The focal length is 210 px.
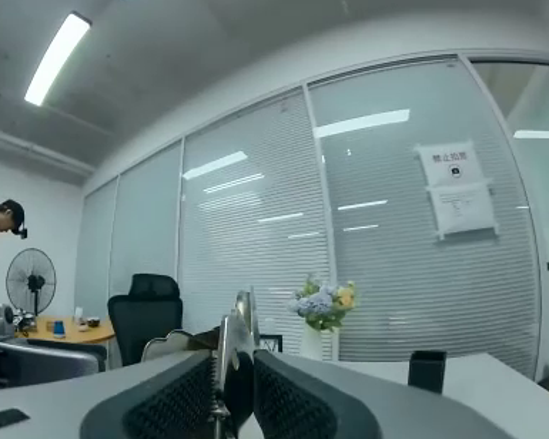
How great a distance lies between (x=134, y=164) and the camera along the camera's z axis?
201.3 centimetres

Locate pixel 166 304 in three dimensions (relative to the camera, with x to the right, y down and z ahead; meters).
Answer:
(-0.686, 0.543, 1.197)

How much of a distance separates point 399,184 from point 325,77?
876 millimetres

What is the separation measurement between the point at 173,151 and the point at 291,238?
139.0 cm

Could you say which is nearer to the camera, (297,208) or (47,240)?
(297,208)

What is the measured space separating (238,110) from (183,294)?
1449 mm

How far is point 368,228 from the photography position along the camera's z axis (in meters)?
1.074

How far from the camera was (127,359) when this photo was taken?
845 millimetres

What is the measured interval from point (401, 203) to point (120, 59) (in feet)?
9.970

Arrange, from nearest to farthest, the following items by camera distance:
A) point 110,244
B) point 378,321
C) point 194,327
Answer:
1. point 378,321
2. point 194,327
3. point 110,244

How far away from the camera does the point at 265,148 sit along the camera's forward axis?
142.2 centimetres

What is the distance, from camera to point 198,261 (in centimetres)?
138.7

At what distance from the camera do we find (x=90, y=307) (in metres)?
1.817

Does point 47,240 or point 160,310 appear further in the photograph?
point 47,240

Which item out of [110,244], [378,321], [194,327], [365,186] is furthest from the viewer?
[110,244]

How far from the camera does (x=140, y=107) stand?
7.509ft

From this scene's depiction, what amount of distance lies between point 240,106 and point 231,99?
0.182 metres

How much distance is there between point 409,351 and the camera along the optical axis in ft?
2.777

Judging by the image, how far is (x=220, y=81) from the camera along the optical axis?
5.913 ft

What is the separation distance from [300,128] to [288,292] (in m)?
1.001

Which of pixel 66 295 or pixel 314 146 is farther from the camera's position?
pixel 66 295

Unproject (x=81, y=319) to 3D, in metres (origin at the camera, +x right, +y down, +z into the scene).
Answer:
(-1.372, 0.711, 1.067)

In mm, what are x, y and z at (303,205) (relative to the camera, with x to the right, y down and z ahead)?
(160, -76, 1225)
